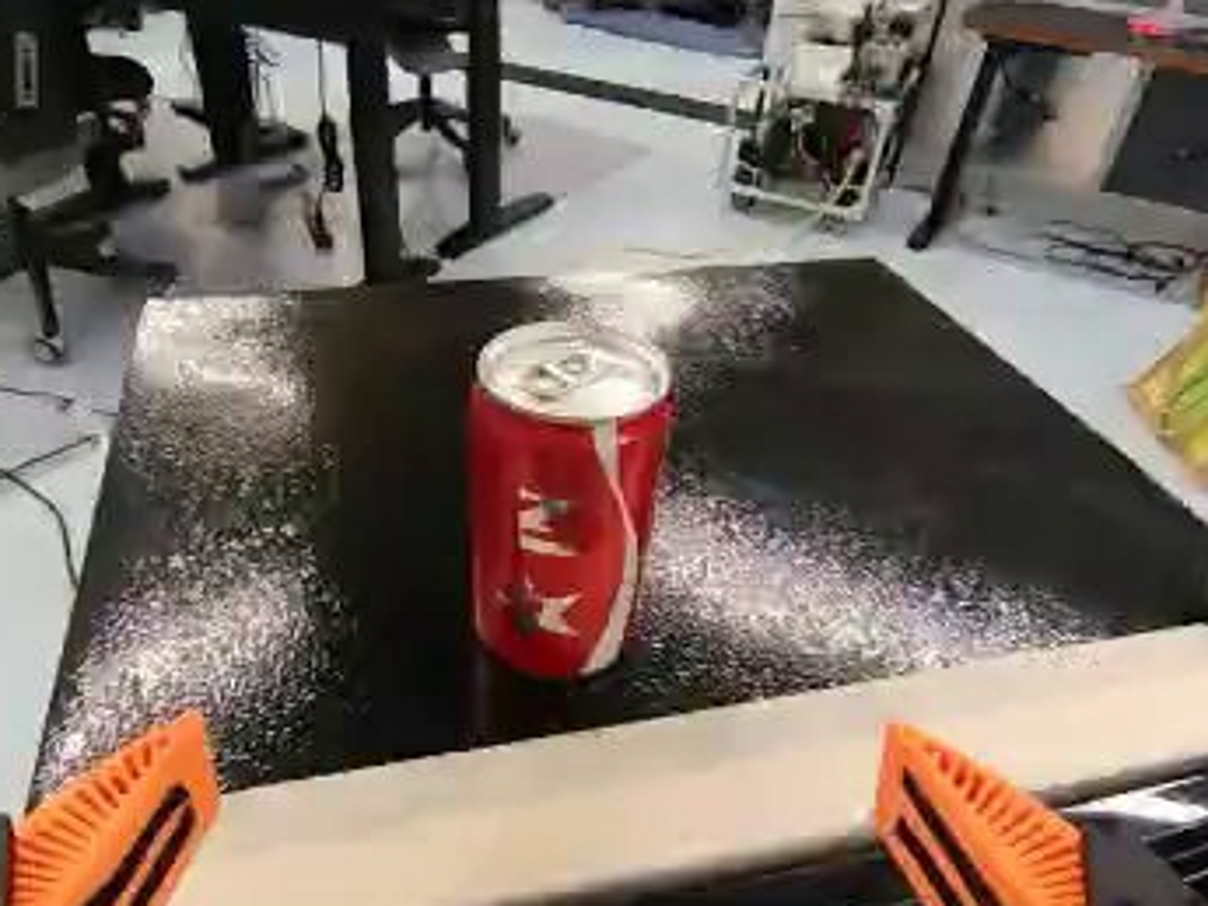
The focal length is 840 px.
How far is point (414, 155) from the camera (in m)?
3.105
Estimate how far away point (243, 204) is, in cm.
269.6
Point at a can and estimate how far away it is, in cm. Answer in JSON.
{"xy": [572, 505], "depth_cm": 24.1}
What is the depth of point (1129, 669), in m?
0.298
